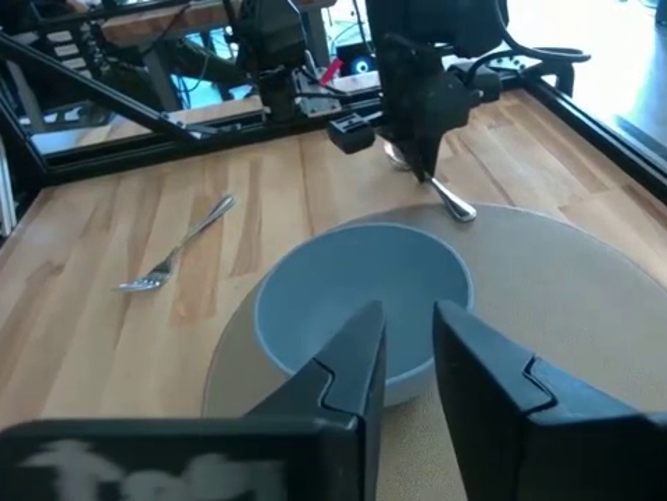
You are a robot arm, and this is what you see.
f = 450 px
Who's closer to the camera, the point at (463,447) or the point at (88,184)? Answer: The point at (463,447).
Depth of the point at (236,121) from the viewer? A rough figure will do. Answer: 701 mm.
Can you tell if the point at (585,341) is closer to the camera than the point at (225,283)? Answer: Yes.
